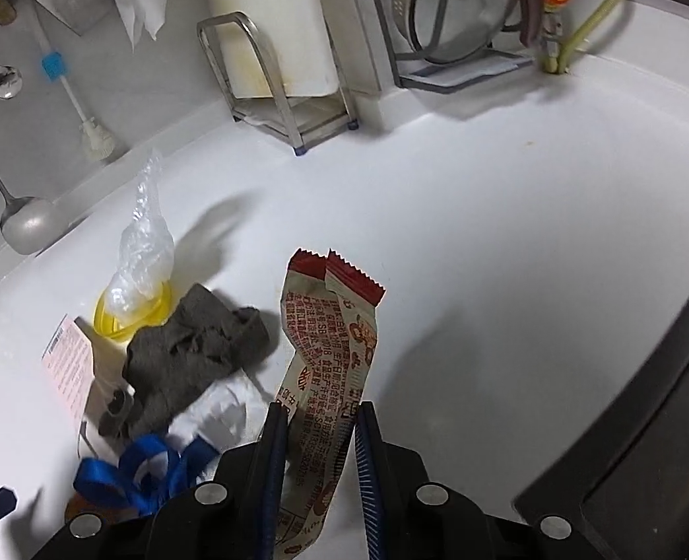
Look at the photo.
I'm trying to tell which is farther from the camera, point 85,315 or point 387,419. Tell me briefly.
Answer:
Farther: point 85,315
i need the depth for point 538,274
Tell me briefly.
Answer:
It's about 0.239 metres away.
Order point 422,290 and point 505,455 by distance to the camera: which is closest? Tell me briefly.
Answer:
It looks like point 505,455 is nearer.
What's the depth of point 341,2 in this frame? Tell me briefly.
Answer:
The camera is 0.332 metres from point 341,2.
